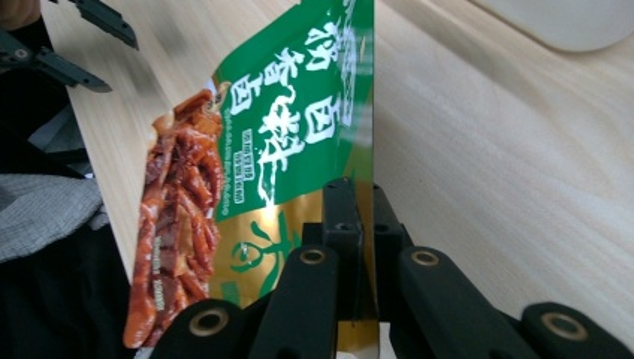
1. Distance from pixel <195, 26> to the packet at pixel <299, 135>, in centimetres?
17.4cm.
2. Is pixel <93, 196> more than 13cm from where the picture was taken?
Yes.
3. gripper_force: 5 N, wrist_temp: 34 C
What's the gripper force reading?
5 N
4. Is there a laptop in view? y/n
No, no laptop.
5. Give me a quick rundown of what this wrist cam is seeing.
A green and gold food packet with white Chinese lettering and a picture of reddish-brown cooked food is at the black gripper's jaws, above a light wood-grain tabletop. Another black jointed mechanism shows at the top left, with grey and black fabric below it. Part of a white object is visible in the top right corner.
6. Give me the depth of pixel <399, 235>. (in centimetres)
7.8cm.
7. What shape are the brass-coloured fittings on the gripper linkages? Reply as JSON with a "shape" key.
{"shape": "round"}
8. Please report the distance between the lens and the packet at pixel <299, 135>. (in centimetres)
17.6cm.
